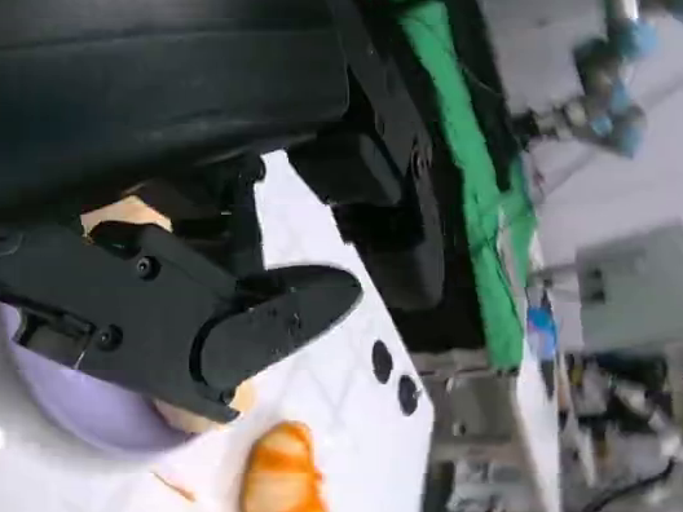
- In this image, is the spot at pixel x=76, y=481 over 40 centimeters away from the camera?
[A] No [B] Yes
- A
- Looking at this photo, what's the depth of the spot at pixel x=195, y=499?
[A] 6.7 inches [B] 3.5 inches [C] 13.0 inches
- C
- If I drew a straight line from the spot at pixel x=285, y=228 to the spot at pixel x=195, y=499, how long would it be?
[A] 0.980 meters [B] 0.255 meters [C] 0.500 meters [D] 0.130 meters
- B
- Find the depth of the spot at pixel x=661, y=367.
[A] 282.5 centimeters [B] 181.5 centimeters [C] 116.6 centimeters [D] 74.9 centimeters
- C
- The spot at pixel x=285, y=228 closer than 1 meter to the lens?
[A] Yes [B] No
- A
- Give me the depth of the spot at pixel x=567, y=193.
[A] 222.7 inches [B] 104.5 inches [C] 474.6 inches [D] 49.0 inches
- D
